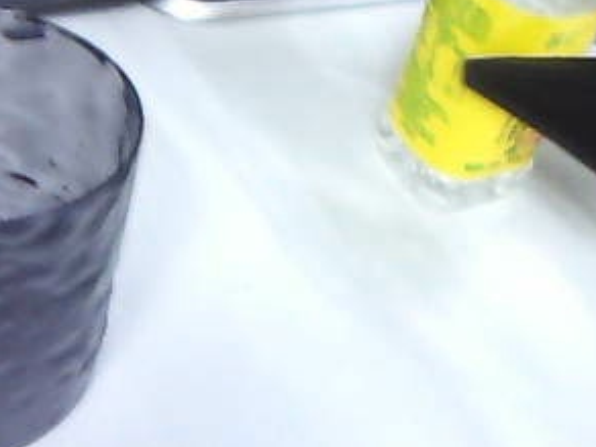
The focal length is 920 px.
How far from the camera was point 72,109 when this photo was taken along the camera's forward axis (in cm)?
25.6

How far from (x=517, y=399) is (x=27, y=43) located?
0.19 m

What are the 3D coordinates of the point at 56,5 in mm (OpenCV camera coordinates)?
(-99, -90, 396)

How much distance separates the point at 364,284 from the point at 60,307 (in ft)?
0.43

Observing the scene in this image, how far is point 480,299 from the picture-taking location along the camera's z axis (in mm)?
348

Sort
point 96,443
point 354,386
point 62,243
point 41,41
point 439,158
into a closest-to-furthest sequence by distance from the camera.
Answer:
point 62,243 < point 41,41 < point 96,443 < point 354,386 < point 439,158

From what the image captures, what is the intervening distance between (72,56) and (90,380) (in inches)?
3.86

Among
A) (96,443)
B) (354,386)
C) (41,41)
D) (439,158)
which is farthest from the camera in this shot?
(439,158)

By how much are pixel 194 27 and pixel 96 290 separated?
0.21 meters

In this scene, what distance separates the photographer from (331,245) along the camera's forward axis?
1.148 ft

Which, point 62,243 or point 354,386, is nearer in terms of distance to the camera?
point 62,243

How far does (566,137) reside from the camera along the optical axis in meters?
0.31

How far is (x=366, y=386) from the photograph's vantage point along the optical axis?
1.017 feet

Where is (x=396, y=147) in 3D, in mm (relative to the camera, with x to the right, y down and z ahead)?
(42, -32, 395)

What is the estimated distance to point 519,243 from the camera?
0.37 meters

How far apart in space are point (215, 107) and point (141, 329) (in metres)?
0.12

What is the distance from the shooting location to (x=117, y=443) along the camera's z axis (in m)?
0.28

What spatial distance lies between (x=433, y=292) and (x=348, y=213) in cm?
4.7

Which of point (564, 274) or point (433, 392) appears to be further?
point (564, 274)

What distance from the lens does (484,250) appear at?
0.37 m

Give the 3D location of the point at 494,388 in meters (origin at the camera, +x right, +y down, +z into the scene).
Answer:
(0.068, 0.057, 0.320)

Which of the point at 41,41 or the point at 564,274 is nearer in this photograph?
the point at 41,41

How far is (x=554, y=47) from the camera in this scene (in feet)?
1.02
